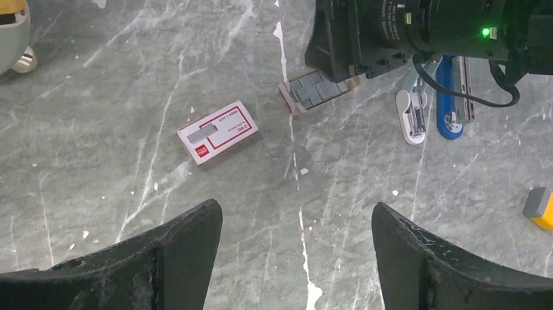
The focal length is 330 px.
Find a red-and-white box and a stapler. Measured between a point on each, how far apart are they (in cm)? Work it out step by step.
Red-and-white box: pixel (228, 125), depth ≈ 31.7 cm
Stapler: pixel (11, 55), depth ≈ 23.0 cm
Gap across the image ≈ 13.9 cm
Depth gap = 31.7 - 23.0 = 8.7 cm
Distance = sqrt(gap across the image^2 + depth gap^2) = sqrt(13.9^2 + 8.7^2) = 16.4 cm
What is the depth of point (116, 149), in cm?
29.5
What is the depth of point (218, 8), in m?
0.354
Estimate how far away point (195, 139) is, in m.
0.304
